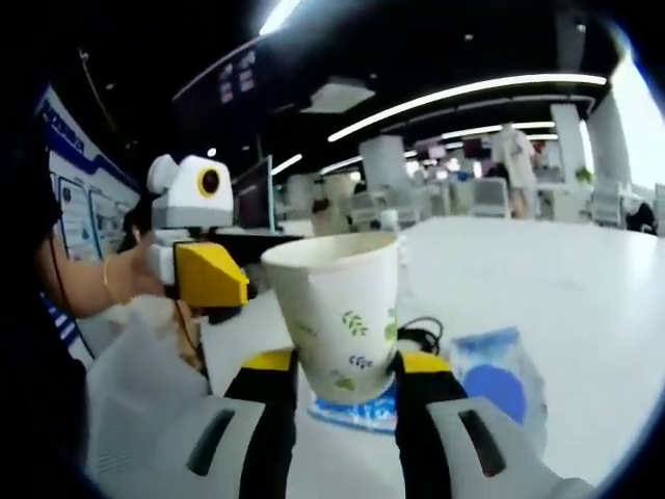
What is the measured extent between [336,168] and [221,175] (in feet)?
18.648

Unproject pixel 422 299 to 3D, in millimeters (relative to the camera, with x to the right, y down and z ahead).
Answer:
(157, 92, 411)

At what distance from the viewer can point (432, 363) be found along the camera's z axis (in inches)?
3.33

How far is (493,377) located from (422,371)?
19.0 centimetres

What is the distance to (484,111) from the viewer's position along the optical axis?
145.64 inches

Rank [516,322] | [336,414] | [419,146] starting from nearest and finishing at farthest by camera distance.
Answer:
[336,414]
[516,322]
[419,146]

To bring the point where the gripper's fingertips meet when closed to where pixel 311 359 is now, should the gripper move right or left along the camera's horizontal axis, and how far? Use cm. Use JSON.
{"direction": "left", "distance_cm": 2.5}

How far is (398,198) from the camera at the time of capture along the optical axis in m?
3.021

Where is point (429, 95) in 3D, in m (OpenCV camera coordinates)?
(1.595, -2.922, 3.064)

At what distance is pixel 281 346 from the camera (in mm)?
354

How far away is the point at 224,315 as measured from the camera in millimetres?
485

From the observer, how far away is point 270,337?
0.389 metres

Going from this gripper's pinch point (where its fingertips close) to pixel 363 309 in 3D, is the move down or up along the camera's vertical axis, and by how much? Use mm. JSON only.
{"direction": "up", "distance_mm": 35}

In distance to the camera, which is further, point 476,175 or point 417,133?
point 417,133

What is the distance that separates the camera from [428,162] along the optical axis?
3.229 m

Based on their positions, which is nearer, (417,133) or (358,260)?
(358,260)

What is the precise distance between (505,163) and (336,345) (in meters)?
2.724

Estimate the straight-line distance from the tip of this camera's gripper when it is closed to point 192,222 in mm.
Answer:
158

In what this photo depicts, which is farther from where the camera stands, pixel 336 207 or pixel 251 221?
pixel 336 207

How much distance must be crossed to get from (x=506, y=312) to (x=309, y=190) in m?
5.362

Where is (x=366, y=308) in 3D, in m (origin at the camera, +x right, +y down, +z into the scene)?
(0.008, 0.020, 0.077)

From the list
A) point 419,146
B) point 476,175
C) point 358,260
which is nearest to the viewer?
point 358,260

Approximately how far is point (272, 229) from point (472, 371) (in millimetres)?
602

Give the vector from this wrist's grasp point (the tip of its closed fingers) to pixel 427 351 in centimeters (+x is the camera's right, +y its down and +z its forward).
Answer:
(10.1, 7.6, 13.1)

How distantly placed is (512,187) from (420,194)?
59.81 inches

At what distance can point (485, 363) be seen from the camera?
0.204 m

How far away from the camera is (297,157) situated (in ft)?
17.704
